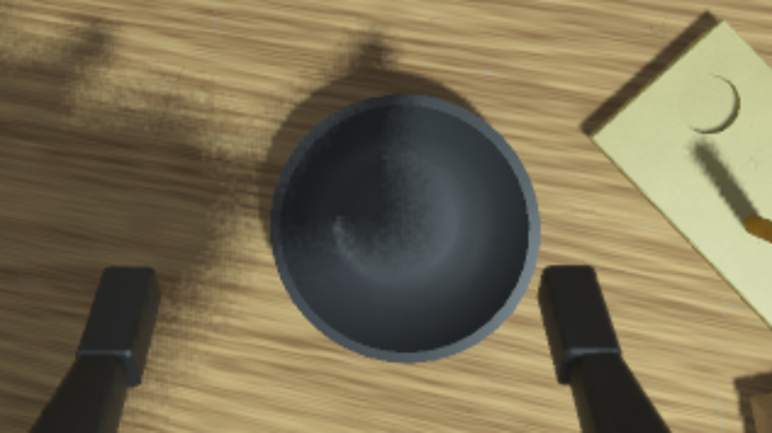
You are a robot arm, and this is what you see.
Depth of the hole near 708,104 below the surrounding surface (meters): 0.003
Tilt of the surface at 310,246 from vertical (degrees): 40
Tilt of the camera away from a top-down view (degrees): 9
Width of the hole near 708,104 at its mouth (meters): 0.016
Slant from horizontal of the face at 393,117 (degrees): 56
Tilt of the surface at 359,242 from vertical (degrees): 89
